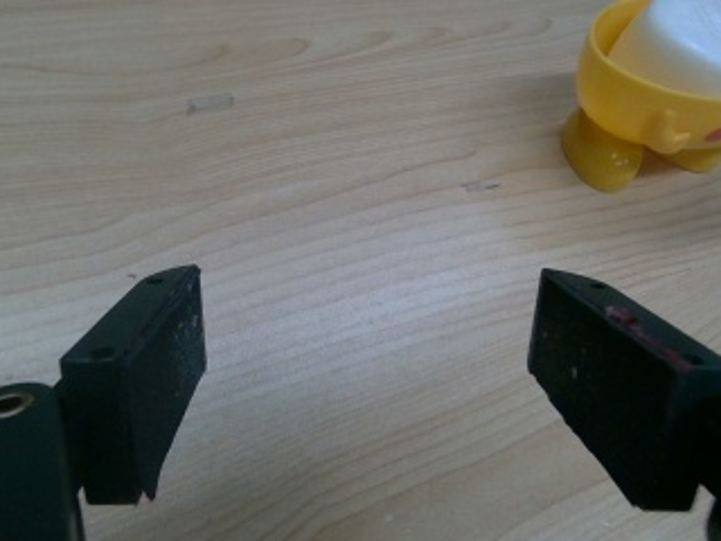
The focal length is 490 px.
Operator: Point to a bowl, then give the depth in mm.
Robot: (663, 107), 194 mm
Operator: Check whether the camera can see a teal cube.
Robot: no
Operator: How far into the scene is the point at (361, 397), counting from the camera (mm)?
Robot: 157 mm, roughly.
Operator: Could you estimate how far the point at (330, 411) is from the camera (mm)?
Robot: Around 152 mm.
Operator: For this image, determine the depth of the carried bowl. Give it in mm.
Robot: I don't see any carried bowl in this image.
